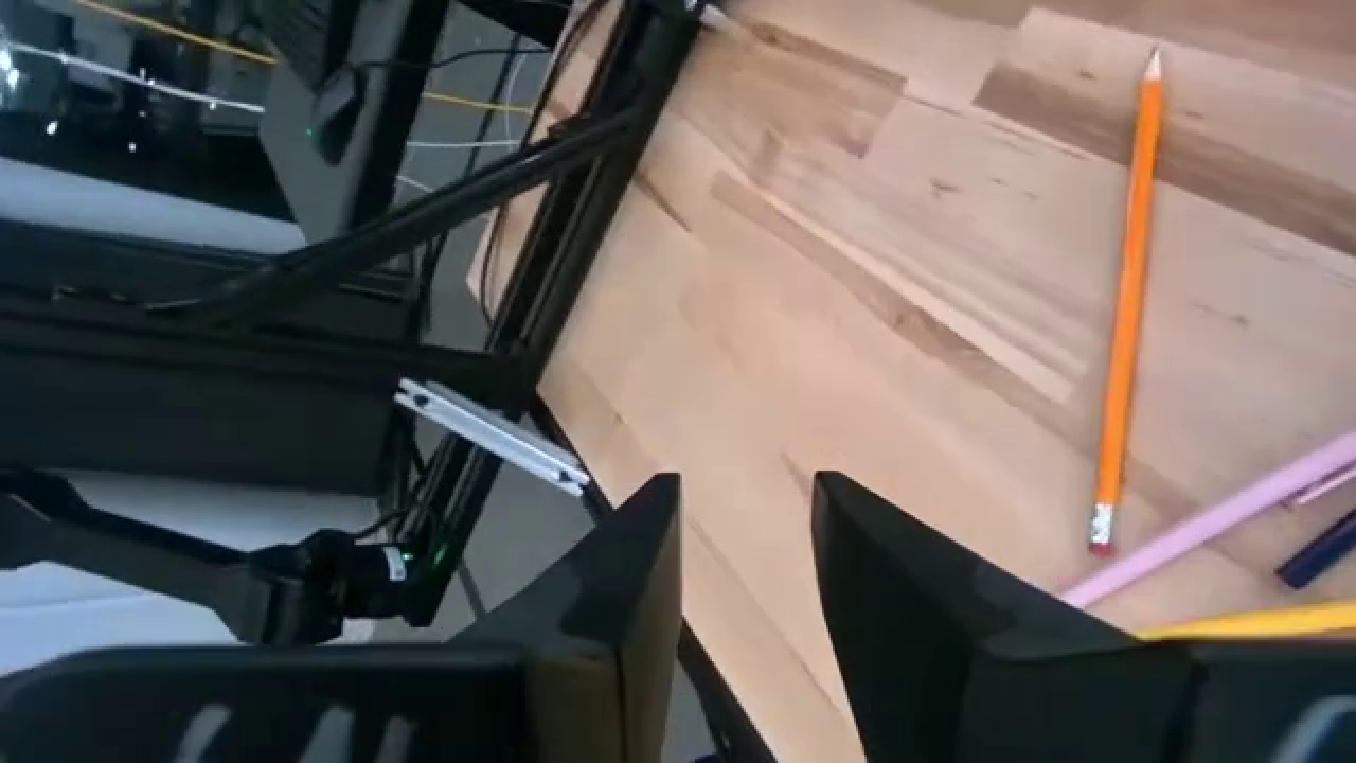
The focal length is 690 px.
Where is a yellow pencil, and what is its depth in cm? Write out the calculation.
Pixel: (1151, 87)
Opposite edges: (1101, 554), (1157, 51)
Size in the image = √((1157 − 1101)² + (554 − 51)²) = 506 px
True size ≈ 18.9 cm
Distance = focal length × true size / size in the image = 690 × 18.9 / 506 = 25.8 cm
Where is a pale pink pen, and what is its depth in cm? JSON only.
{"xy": [1301, 480], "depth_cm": 21.2}
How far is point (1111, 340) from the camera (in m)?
0.257
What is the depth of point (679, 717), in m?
0.403
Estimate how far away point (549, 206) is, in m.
0.532
